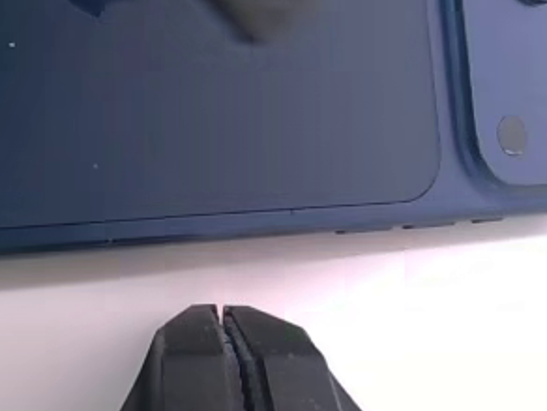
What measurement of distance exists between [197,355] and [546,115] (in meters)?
0.097

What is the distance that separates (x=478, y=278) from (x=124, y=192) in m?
0.074

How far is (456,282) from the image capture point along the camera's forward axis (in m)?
0.140

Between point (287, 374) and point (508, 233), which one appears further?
point (508, 233)

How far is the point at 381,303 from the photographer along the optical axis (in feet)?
0.423

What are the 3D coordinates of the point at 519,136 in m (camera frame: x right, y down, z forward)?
(0.043, -0.012, 0.143)

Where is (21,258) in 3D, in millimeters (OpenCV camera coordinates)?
(-34, 7, 96)

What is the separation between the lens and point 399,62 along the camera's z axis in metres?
0.133

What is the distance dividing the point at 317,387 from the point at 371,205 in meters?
0.057

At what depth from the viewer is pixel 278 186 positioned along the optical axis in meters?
0.114

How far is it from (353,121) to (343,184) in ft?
0.036

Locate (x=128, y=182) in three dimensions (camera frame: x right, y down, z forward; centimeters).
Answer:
(-2.0, -0.3, 10.0)

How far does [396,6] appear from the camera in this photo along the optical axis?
0.441ft

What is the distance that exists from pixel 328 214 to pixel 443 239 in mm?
33

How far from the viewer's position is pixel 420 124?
0.133 metres

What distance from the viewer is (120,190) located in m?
0.100

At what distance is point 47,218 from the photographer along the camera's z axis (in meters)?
0.095

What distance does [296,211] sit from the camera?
11.5 centimetres

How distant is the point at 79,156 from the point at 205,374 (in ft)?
0.129
